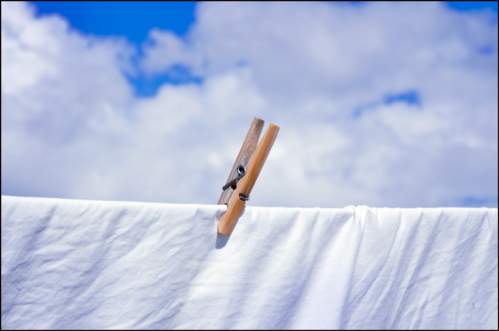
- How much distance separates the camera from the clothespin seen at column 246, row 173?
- About 22.9 centimeters.
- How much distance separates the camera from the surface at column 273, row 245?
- About 25.2 centimeters.
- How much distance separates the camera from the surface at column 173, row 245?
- About 22.8 centimeters.
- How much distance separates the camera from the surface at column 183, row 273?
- About 23.4 centimeters.
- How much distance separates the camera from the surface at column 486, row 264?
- About 29.1 centimeters.
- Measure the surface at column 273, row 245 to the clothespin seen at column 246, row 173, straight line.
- About 5.6 centimeters.
